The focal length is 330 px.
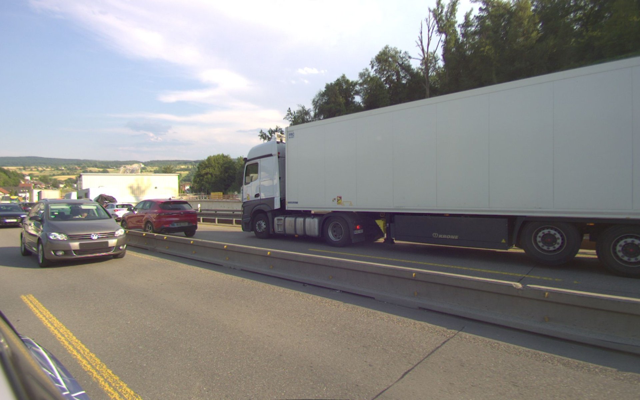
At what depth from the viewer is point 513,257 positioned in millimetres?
7864

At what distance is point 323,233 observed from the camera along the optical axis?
10.9 meters

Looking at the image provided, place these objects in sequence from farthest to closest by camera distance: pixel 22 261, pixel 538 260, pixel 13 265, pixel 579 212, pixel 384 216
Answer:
pixel 384 216
pixel 22 261
pixel 13 265
pixel 538 260
pixel 579 212

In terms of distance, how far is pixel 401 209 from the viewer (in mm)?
8933

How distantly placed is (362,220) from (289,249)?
2394 millimetres

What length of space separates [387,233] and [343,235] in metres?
1.60

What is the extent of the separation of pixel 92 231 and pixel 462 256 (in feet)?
31.0

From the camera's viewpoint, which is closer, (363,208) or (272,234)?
(363,208)

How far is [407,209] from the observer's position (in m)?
8.82

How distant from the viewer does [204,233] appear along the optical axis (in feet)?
50.7

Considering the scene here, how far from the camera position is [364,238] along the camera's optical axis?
10278mm

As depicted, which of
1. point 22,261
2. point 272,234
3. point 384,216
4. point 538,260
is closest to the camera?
point 538,260

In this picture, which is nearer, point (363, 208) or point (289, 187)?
point (363, 208)

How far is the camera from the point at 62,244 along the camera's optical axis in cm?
805

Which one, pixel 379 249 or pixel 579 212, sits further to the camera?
pixel 379 249

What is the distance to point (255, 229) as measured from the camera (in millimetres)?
13090

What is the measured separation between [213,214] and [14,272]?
1436 centimetres

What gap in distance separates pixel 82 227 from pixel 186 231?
431 cm

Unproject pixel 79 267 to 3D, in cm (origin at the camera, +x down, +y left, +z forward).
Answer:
(152, 536, 758)

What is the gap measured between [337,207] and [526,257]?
5.05m

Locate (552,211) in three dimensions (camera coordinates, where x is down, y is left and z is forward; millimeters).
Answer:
(248, -4854, 6796)

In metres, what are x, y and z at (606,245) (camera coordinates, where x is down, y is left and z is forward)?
(1.07, -6.91, 7.89)

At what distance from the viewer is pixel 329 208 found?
34.5 feet
